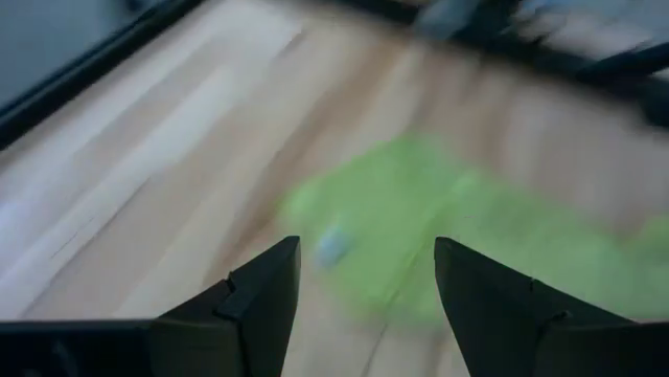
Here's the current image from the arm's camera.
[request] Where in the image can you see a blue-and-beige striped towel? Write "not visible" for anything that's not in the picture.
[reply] not visible
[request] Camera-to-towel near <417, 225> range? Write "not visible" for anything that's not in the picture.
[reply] About 28.8 centimetres.
